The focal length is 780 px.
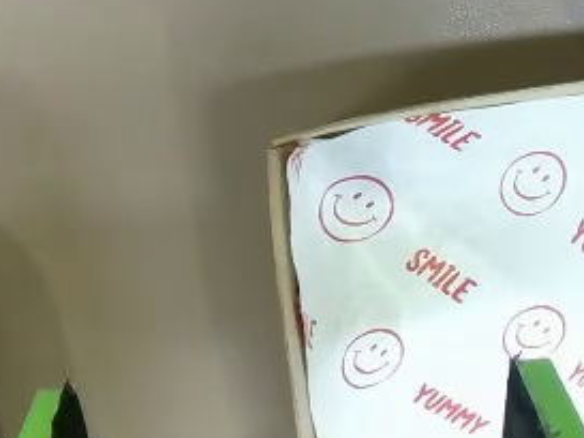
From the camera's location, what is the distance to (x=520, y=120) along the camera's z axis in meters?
0.177

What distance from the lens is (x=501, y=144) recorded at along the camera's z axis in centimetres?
18.0

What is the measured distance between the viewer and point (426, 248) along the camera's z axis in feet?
0.640

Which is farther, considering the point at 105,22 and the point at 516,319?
the point at 516,319

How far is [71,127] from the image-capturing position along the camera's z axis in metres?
0.183

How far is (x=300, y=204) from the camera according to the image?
0.608ft

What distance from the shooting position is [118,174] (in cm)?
18.8

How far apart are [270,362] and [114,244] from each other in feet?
0.173

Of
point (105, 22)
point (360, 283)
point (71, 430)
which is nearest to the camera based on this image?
point (71, 430)

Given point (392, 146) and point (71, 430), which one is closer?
point (71, 430)

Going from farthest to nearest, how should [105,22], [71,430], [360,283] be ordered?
1. [360,283]
2. [105,22]
3. [71,430]

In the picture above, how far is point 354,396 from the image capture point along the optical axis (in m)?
0.211

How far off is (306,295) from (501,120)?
65mm

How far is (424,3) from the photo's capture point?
0.177 metres

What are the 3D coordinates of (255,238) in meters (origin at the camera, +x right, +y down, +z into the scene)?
(-0.009, 0.005, 0.196)

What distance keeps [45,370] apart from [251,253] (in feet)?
0.223

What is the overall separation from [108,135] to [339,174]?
57mm

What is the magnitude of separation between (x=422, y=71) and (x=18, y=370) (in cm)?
13.6

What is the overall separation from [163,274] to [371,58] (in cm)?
7.6

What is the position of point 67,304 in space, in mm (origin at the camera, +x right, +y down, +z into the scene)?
(-59, 23, 200)

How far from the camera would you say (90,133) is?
0.603 feet

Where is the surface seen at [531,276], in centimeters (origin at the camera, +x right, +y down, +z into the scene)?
(6.3, 1.6, 19.7)

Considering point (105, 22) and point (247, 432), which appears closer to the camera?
point (105, 22)
